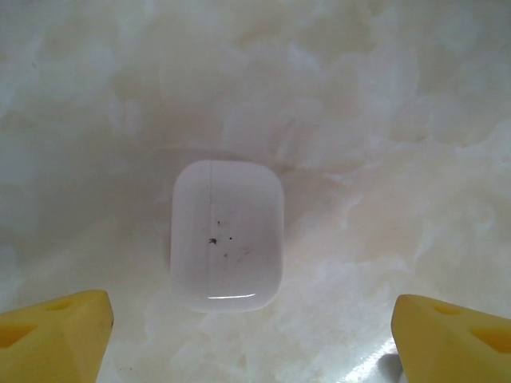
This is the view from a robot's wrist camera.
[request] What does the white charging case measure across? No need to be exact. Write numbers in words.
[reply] forty-three millimetres
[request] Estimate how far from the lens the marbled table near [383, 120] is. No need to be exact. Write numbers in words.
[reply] one hundred forty-eight millimetres
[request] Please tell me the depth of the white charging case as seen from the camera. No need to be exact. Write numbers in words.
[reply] one hundred eighteen millimetres
